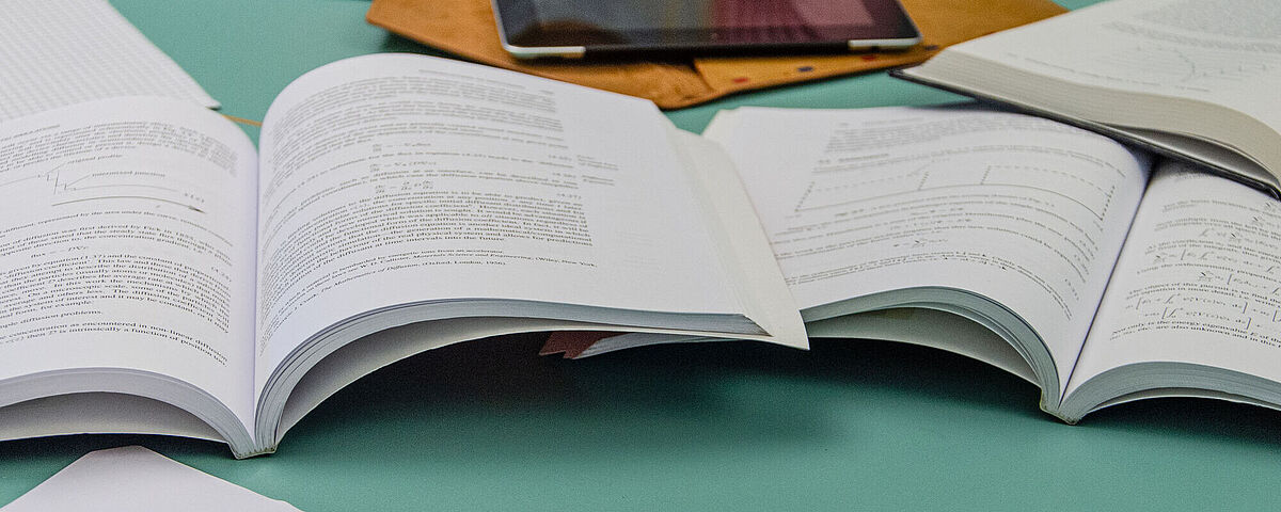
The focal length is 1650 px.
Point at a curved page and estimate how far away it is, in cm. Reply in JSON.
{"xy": [469, 200], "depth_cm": 57.2}
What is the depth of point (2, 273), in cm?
55.3
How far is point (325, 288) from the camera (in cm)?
53.5
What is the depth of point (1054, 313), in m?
0.573
